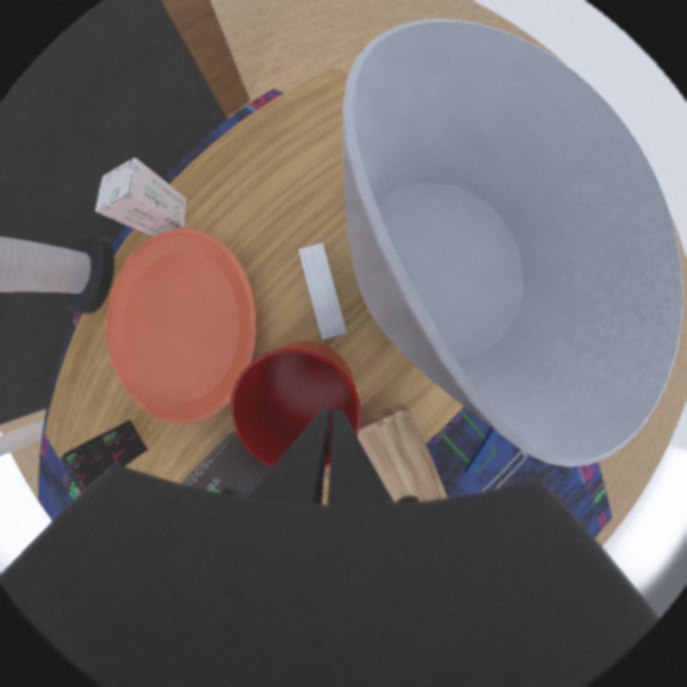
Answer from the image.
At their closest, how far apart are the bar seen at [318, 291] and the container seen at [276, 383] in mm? 5
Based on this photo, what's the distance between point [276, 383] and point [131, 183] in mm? 190
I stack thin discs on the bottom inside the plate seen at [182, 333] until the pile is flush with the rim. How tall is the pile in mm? 11
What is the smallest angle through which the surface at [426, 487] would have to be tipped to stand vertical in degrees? 90
